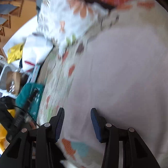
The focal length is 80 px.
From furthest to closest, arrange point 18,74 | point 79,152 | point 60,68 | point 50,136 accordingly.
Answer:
point 18,74 → point 60,68 → point 79,152 → point 50,136

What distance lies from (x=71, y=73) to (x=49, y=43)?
55.1 centimetres

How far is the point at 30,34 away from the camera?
0.62 metres

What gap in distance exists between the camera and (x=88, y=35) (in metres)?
0.33

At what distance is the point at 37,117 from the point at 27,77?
2.279 ft

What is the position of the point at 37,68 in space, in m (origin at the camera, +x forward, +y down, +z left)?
(0.725, -0.172, 0.488)

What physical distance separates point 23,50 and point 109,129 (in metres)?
0.92

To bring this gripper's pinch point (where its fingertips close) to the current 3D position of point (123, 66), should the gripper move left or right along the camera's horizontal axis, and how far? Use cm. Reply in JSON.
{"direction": "right", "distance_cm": 8.8}

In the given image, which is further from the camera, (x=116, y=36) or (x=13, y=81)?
(x=13, y=81)

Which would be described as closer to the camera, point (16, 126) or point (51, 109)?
point (16, 126)

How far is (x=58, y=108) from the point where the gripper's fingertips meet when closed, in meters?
0.23

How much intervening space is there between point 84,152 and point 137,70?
213mm

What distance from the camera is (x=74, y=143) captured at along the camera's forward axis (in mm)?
177

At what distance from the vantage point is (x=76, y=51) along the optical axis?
0.38 meters

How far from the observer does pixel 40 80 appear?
0.68 metres

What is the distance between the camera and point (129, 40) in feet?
0.46

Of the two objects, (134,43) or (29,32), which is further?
(29,32)

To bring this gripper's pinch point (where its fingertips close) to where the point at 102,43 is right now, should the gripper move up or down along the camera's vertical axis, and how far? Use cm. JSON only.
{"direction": "up", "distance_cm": 15.9}

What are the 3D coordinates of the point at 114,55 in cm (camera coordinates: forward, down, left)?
(16.1, -6.4, -6.9)

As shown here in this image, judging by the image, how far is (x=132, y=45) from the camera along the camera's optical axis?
133mm

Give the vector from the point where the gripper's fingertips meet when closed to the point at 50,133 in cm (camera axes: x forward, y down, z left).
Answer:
(-6.3, 0.6, 2.3)

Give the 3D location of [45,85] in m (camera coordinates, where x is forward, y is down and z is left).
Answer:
(0.606, 0.011, 0.318)

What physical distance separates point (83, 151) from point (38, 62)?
85.3 centimetres

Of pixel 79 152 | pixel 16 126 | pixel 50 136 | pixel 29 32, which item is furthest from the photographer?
pixel 29 32

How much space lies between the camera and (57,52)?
0.69 metres

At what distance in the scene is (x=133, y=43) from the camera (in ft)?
0.43

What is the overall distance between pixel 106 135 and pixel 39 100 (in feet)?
2.16
